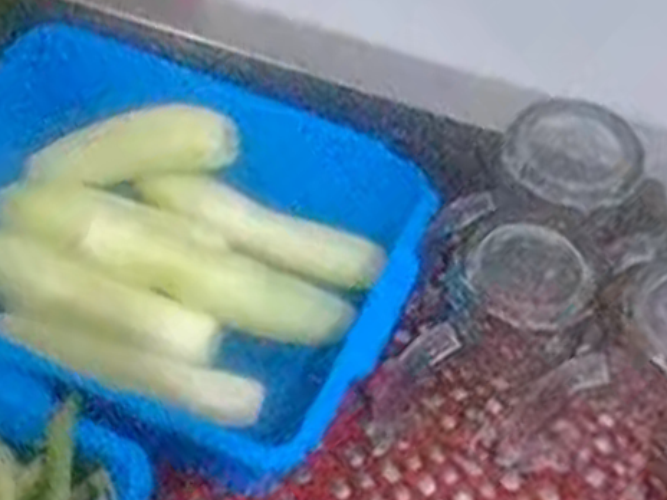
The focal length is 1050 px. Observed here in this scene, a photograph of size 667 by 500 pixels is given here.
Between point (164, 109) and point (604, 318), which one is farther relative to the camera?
point (164, 109)

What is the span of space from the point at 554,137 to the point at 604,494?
8.75 inches

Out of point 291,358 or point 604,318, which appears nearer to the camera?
point 604,318

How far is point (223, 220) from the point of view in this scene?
0.688m

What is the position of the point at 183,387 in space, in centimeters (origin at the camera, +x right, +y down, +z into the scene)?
(-9.2, 8.4, 63.4)

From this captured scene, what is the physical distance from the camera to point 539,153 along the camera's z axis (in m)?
0.601

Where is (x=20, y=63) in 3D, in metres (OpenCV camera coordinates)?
(-0.204, -0.121, 0.672)

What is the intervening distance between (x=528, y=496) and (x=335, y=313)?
0.527 ft

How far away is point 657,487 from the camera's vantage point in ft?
2.160

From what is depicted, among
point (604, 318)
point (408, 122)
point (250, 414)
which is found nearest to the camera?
point (604, 318)

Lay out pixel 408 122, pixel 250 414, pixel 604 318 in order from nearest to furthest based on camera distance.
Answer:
pixel 604 318, pixel 250 414, pixel 408 122

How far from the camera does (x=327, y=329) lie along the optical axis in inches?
25.86

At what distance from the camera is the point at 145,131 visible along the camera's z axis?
2.213 feet

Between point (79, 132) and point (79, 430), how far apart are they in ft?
0.791

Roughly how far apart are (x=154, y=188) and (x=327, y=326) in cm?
14.5

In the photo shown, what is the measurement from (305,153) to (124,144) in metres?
0.122

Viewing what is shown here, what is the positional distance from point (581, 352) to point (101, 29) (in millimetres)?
375

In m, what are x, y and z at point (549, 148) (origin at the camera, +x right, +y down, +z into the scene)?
(0.122, -0.057, 0.602)

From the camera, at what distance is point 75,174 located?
2.198ft

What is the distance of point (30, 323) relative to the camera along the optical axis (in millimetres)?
634

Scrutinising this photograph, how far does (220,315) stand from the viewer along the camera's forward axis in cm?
65.2

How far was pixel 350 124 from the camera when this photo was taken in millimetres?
702
